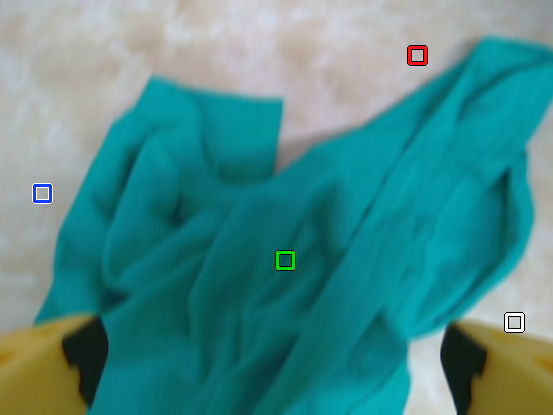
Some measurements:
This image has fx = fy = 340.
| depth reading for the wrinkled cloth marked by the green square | 16.9 centimetres. |
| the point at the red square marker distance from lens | 30.7 centimetres. |
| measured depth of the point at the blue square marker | 23.4 centimetres. |
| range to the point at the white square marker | 22.6 centimetres. |
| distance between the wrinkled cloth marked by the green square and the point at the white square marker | 17.4 centimetres. |
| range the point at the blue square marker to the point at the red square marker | 32.8 centimetres. |
